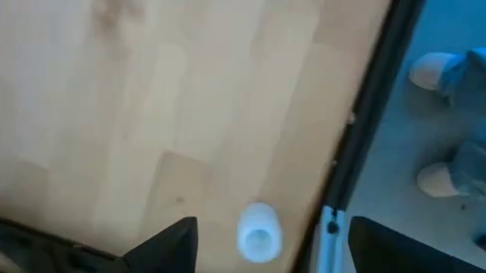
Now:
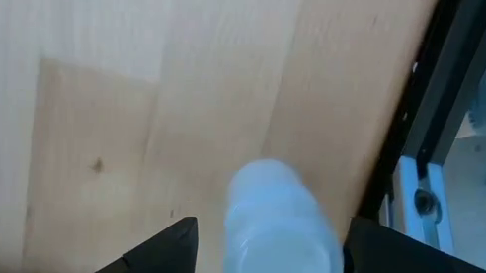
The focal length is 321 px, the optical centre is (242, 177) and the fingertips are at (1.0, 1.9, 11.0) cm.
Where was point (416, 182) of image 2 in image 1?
[330, 218]
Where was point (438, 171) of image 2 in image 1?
[342, 214]
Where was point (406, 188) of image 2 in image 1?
[324, 220]
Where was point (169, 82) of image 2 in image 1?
[218, 162]
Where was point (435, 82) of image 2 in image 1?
[341, 173]
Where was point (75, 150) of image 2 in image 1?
[170, 192]
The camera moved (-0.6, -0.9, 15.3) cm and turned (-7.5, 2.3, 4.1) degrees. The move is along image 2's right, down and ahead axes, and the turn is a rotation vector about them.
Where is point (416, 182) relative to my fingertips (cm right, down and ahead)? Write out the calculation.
Same point in image 1: (330, 218)
Lens distortion: small
With the camera's turn undone = (330, 218) rotated by (7.5, -2.3, -4.1) degrees = (317, 170)
Shift in x = 317 - 416 = -99 px
Pixels from centre = 317 - 242 = 75 px
Depth = (focal length * move right - pixels from centre * move ahead) / shift = (321 * (-0.6) - 75 * 15.3) / (-99) = (-192.6 - 1147.5) / (-99) = -1340.1 / (-99) = 13.5 cm
Right of the camera = (x - centre x) * depth / focal length = (416 - 242) * 13.5 / 321 = 7.3 cm
Down from the camera = (y - centre y) * depth / focal length = (182 - 177) * 13.5 / 321 = 0.2 cm
From the fingertips = (right, down, depth) - fingertips = (7.3, 0.2, 13.5) - (1.0, 1.9, 11.0) = (6.3, -1.7, 2.5) cm
Would the fingertips close on that exact spot? no
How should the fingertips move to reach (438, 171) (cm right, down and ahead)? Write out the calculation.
Same point in image 1: (342, 214)
Lens distortion: small
With the camera's turn undone = (342, 214) rotated by (7.5, -2.3, -4.1) degrees = (328, 165)
Shift in x = 328 - 438 = -110 px
Pixels from centre = 328 - 242 = 86 px
Depth = (focal length * move right - pixels from centre * move ahead) / shift = (321 * (-0.6) - 86 * 15.3) / (-110) = (-192.6 - 1315.8) / (-110) = -1508.4 / (-110) = 13.7 cm
Right of the camera = (x - centre x) * depth / focal length = (438 - 242) * 13.7 / 321 = 8.4 cm
Down from the camera = (y - centre y) * depth / focal length = (171 - 177) * 13.7 / 321 = -0.3 cm
From the fingertips = (right, down, depth) - fingertips = (8.4, -0.3, 13.7) - (1.0, 1.9, 11.0) = (7.4, -2.2, 2.7) cm
Would the fingertips close on that exact spot? no
